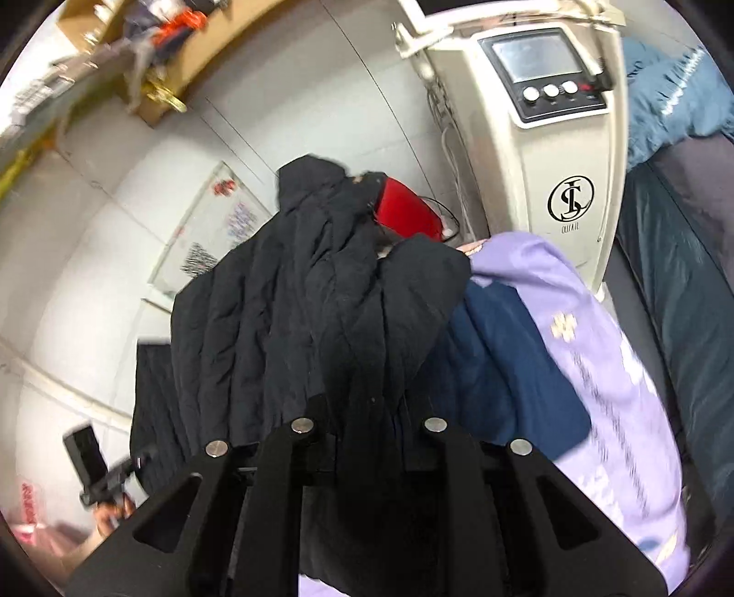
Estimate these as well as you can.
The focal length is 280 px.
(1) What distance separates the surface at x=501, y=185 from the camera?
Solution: about 52.3 cm
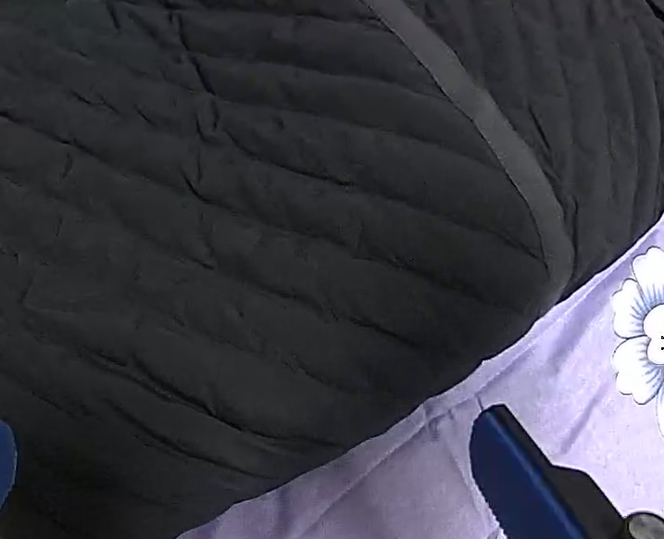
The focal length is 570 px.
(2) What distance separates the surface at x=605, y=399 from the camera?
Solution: about 35.0 cm
